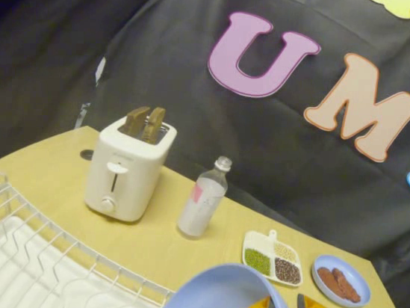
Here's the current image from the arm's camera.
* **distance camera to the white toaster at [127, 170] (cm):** 40.2
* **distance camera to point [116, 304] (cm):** 27.1
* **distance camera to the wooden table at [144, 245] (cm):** 41.9
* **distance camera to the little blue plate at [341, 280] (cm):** 44.9
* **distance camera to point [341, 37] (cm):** 61.0
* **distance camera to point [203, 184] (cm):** 43.8
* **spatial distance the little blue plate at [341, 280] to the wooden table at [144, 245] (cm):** 47.2
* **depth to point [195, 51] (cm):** 73.6
